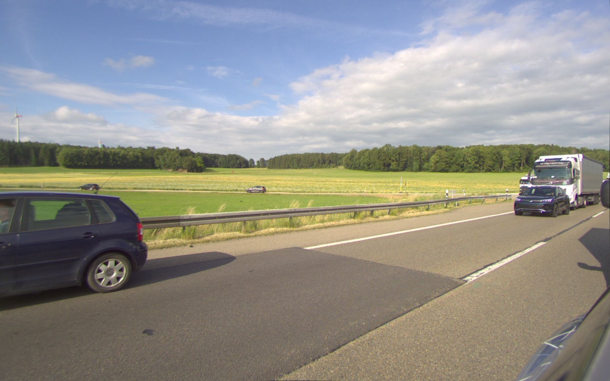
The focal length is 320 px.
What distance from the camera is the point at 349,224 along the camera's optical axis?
12910 millimetres

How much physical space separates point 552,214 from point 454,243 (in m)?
13.3

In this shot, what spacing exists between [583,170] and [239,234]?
25.9m

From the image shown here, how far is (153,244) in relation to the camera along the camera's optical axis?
798 centimetres

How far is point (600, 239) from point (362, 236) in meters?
6.83

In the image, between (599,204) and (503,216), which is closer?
(503,216)

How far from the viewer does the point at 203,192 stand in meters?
66.8

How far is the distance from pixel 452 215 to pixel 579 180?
1229 cm

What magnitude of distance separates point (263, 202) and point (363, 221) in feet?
109

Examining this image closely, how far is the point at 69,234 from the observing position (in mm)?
4256

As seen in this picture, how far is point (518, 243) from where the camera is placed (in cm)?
854

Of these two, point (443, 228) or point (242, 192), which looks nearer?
point (443, 228)

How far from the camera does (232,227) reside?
10.1 metres

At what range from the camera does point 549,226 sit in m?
12.1

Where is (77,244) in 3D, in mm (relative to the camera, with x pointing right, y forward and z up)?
(-3028, 4265, -752)

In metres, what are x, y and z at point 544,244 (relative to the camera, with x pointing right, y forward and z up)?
(6.40, 8.30, -1.47)

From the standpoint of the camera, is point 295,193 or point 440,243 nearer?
point 440,243

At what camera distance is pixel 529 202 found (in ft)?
55.8

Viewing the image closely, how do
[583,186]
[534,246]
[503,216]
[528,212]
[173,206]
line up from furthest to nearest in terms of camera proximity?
[173,206] → [583,186] → [528,212] → [503,216] → [534,246]

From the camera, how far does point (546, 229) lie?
11.3 m

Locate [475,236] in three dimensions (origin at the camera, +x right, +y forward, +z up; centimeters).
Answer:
(540, 975, -148)

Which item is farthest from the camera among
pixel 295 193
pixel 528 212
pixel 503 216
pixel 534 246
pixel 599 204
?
pixel 295 193

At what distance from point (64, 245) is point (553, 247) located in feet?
33.4
